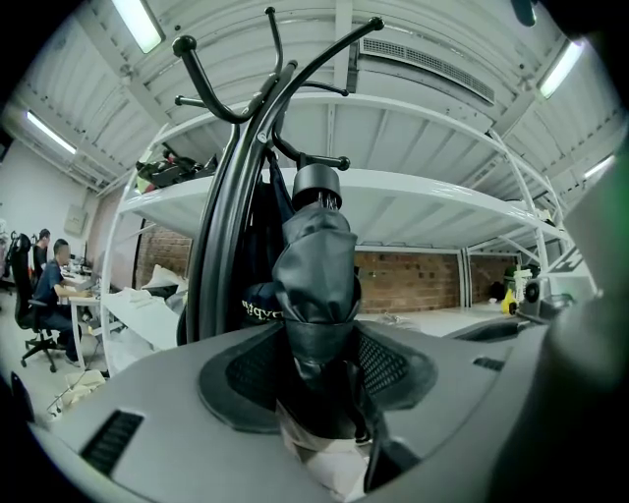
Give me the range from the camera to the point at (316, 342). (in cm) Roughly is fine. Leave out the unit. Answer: 9
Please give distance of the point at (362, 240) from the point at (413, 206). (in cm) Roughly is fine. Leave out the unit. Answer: 43
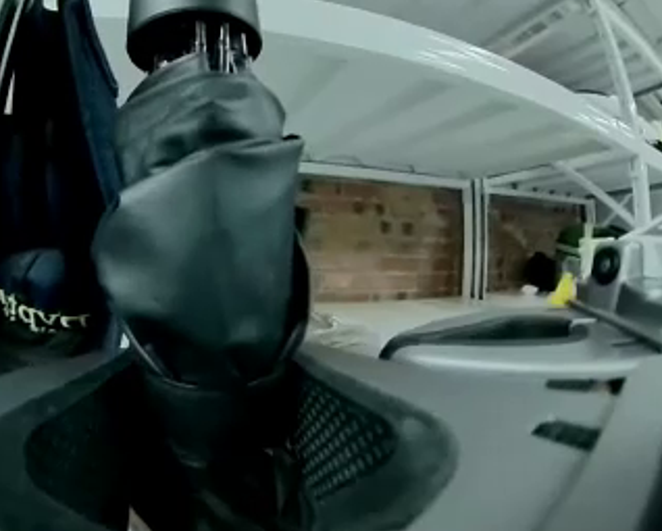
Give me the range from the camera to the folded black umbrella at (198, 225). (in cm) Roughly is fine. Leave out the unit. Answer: 7
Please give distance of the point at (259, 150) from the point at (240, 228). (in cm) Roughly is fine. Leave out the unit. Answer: 2
